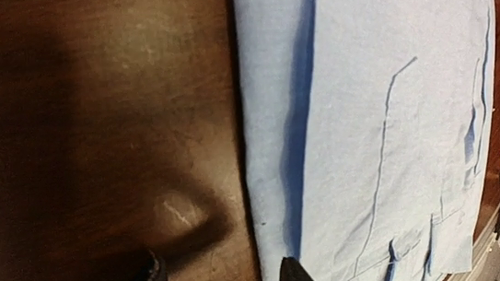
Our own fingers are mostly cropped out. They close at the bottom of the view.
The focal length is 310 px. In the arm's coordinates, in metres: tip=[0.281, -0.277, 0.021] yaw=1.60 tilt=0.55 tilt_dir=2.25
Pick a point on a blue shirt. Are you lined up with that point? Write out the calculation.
Blue shirt: pixel (377, 65)
Going straight down, the gripper lands at: (208, 254)
Gap right in the picture ≈ 0.069 m
Gap up in the picture ≈ 0.069 m
Picture right, in the arm's axes = (cos(yaw), sin(yaw)) = (cos(1.60), sin(1.60)) = (-0.029, 1.000)
Picture up, in the arm's axes = (-sin(yaw), cos(yaw)) = (-1.000, -0.029)
Move = gap right · picture right + gap up · picture up = 0.069 · (-0.029, 1.000) + 0.069 · (-1.000, -0.029) = (-0.071, 0.067) m
New position = tip + move = (0.281, -0.277) + (-0.071, 0.067) = (0.210, -0.210) m
Distance to move = √((-0.071)² + 0.067²) = 0.098 m
Lined up (within 0.02 m)? 0.098 ≥ 0.02, so no
